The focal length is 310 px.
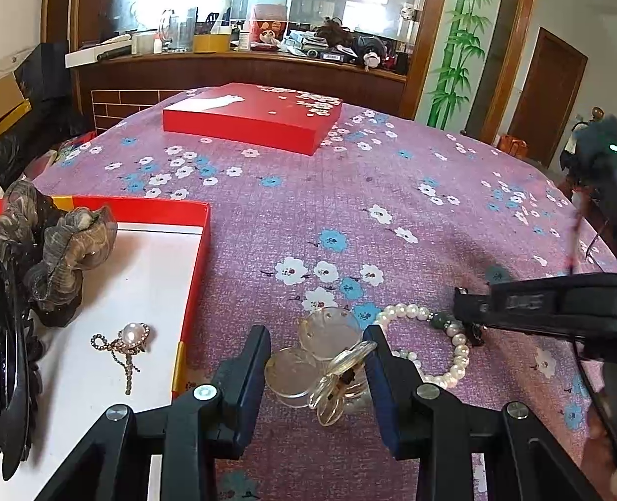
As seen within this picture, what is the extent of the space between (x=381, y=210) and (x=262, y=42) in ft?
2.771

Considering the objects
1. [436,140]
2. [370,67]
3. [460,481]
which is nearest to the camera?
[460,481]

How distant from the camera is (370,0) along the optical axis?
2.170 feet

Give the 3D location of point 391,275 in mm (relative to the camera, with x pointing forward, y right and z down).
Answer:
(230, 64, 20)

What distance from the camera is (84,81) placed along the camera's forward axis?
797 mm

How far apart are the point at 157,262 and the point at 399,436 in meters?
0.186

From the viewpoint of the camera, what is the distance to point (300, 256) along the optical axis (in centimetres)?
23.1

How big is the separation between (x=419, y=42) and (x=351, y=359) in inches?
32.16

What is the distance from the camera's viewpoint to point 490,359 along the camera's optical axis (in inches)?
6.93

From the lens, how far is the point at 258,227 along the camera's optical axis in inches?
9.91

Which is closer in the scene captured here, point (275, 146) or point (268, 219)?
point (268, 219)

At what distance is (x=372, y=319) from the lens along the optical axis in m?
0.193

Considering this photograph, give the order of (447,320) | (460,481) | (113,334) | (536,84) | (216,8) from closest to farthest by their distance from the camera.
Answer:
(460,481) < (113,334) < (447,320) < (216,8) < (536,84)

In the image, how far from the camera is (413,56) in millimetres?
646

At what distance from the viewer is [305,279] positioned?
0.703 feet

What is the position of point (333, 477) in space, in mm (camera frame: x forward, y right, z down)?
(115, 11, 107)

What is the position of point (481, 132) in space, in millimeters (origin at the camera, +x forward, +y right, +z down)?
(739, 504, -350)

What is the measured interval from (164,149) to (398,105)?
0.632 meters

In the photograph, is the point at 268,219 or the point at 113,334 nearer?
the point at 113,334

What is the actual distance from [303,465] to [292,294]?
0.111m

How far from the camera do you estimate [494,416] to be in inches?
2.50

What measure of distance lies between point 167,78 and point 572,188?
3.240m

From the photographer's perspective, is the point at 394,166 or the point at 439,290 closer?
the point at 439,290
